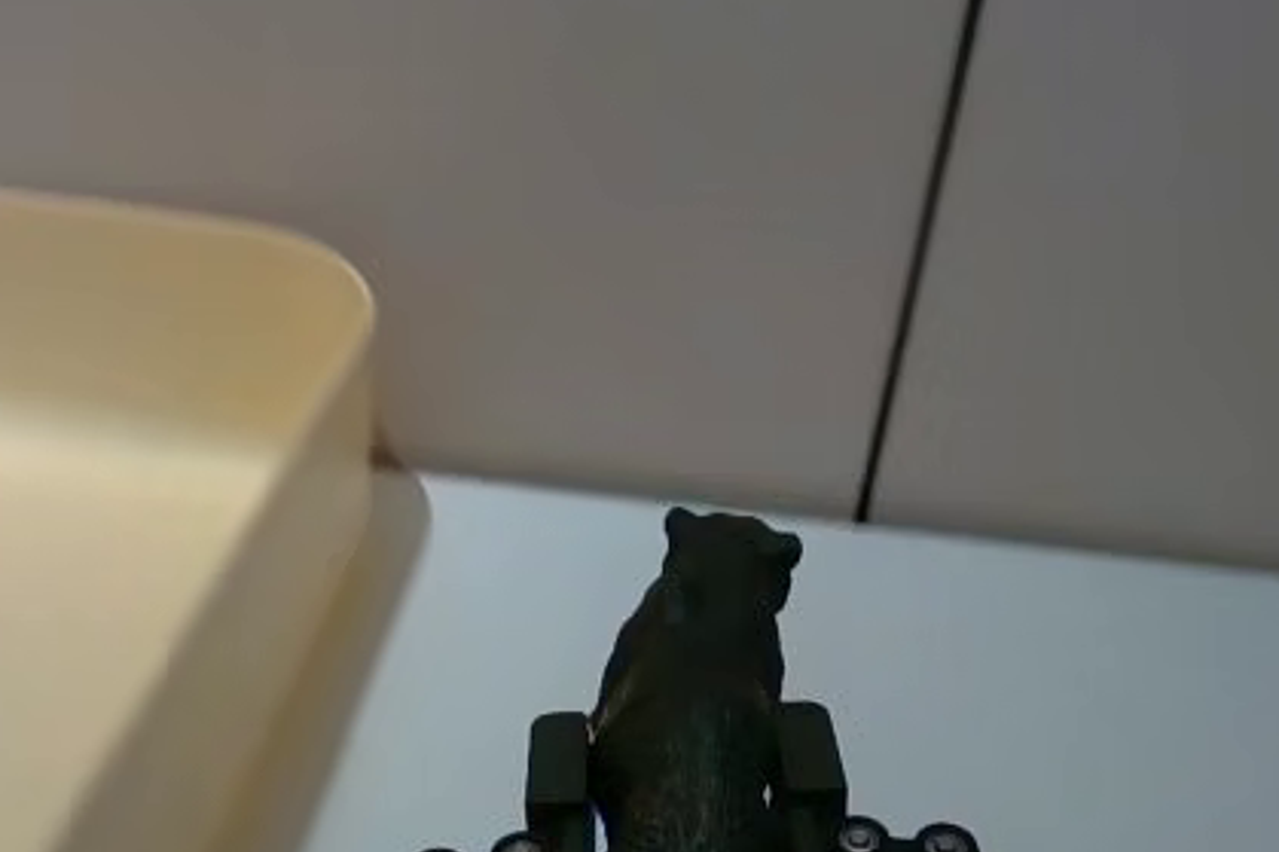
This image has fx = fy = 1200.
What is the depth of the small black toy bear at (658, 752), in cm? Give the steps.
Actual size ≈ 2.5 cm
Endpoints: (589, 750), (775, 757)
Size in pixels = √((775 - 589)² + (757 - 750)²) = 186 px
Depth = focal length · actual size / size in pixels = 1200 · 2.5 / 186 = 16.1 cm
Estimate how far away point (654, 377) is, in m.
0.380
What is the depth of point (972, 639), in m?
0.360
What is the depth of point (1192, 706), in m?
0.347
